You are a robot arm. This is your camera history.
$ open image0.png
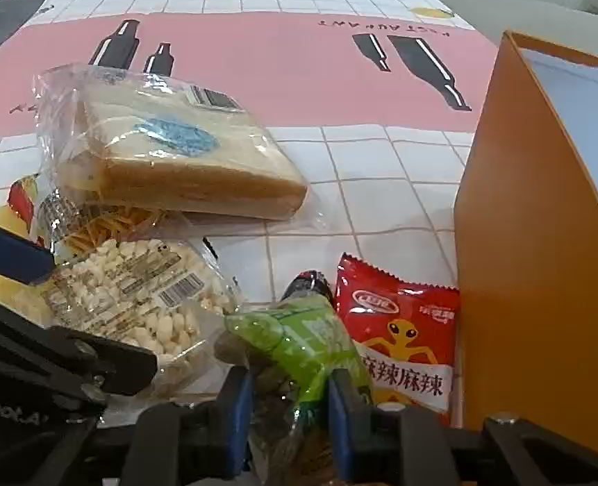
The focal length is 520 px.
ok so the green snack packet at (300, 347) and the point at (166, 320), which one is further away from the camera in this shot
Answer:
The point at (166, 320), by depth.
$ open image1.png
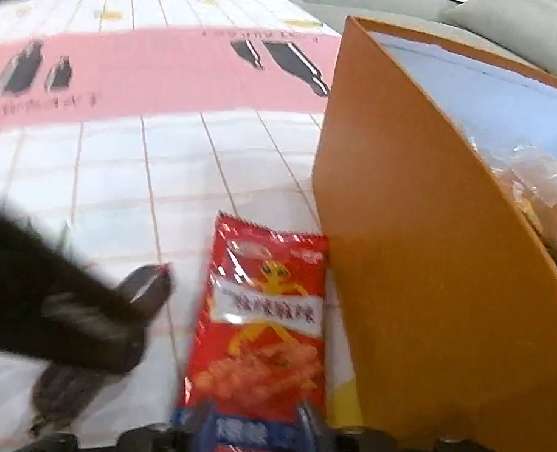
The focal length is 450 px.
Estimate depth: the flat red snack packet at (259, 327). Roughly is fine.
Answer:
I'd estimate 0.19 m.
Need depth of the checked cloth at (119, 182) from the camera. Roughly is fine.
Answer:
Close to 0.28 m.
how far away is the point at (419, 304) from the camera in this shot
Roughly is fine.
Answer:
Somewhere near 0.14 m.
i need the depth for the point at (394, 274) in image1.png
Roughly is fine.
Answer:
It's about 0.16 m away.
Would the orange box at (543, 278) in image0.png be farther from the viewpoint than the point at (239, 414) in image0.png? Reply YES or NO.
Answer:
YES
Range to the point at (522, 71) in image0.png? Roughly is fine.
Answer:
I'd say 0.20 m.
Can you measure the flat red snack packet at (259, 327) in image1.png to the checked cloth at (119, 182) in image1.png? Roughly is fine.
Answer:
0.15 m
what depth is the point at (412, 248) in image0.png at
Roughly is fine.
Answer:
It's roughly 0.28 m from the lens.
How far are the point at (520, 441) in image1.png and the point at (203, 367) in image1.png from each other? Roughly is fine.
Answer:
The distance is about 0.12 m.
